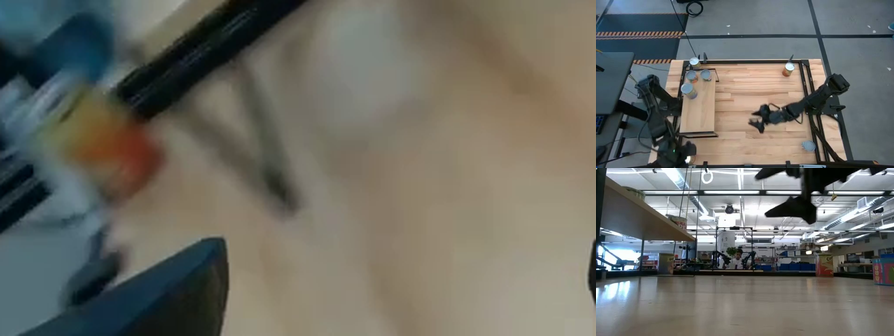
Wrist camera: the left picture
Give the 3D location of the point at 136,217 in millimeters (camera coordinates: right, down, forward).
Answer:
(-131, 41, 489)

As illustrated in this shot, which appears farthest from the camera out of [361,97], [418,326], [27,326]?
[27,326]

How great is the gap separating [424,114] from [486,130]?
0.162ft

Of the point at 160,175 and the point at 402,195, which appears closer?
the point at 402,195

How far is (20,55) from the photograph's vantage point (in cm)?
51.8

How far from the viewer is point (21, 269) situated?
559 mm

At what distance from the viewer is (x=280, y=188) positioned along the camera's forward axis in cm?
39.6

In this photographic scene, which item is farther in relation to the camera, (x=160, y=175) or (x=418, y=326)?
(x=160, y=175)

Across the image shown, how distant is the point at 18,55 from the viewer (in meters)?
0.52

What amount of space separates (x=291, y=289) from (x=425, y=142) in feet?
0.39

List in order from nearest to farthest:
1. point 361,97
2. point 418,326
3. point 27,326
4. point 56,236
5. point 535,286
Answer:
point 535,286 → point 418,326 → point 361,97 → point 27,326 → point 56,236

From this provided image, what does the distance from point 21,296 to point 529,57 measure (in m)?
0.47

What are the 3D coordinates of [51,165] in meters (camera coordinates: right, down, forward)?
(-0.208, -0.002, 0.509)

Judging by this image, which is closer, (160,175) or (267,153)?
(267,153)

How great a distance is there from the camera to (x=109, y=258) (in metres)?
0.47

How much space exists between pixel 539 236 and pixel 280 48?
0.32m

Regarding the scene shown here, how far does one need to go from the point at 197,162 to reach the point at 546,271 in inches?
12.20

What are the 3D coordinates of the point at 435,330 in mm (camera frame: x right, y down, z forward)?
(66, 77, 266)

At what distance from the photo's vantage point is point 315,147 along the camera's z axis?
0.40m

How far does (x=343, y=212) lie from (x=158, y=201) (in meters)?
0.19

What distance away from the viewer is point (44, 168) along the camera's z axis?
0.53 metres

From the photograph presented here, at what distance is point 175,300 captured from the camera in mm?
84

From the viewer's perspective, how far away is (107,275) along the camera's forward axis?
1.492 ft
